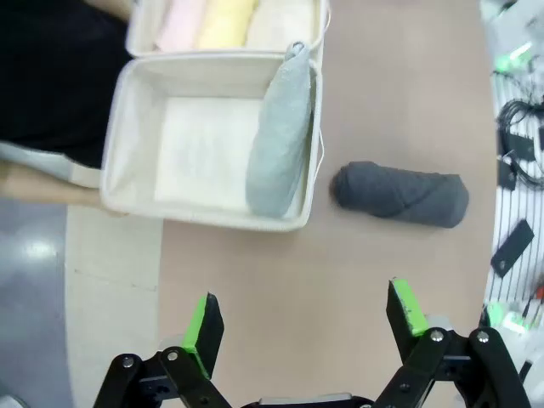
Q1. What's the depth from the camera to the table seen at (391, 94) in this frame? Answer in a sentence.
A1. The camera sees the table seen at (391, 94) at a depth of 0.478 m.

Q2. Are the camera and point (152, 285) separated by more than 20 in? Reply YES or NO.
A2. YES

